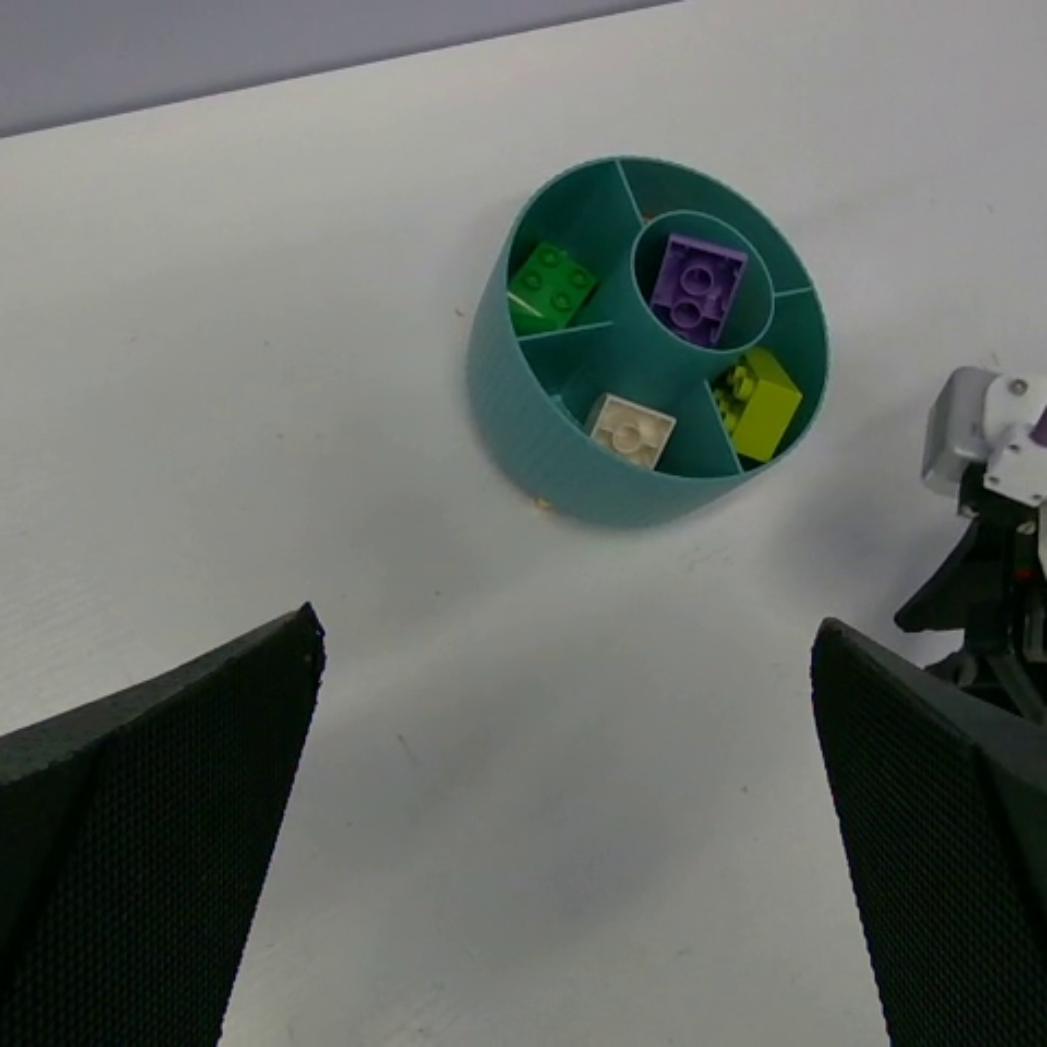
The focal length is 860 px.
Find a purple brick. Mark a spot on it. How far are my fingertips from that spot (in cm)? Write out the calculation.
Where the fingertips would meet: at (560, 630), depth ≈ 14.9 cm
Purple brick: at (699, 284), depth ≈ 34.2 cm
Ahead = object depth - fingertip depth = 34.2 - 14.9 = 19.3 cm
Right of the fingertips ≈ 4.8 cm
Down from the fingertips ≈ -11.6 cm
Distance = √(ahead² + right² + down²) = √(19.3² + 4.8² + (-11.6)²) = 23.0 cm
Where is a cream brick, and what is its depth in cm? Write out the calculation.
Pixel: (629, 428)
Edges: (594, 411), (664, 446)
Apparent span = √((664 - 594)² + (446 - 411)²) = 78 px
Real span ≈ 3.4 cm
Distance = focal length · real span / apparent span = 860 · 3.4 / 78 = 37.5 cm
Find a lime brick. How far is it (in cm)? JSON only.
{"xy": [757, 400], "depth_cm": 33.7}
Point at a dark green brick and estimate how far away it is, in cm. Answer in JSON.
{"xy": [552, 284], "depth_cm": 38.6}
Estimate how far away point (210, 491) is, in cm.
35.6
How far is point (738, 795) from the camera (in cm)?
40.3
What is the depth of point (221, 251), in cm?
38.5
